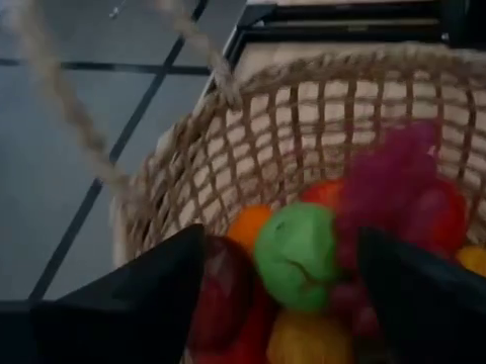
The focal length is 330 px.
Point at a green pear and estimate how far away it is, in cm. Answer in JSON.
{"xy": [294, 252], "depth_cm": 21.6}
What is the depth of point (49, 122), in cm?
222.9
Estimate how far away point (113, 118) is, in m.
2.101
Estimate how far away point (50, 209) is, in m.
1.828
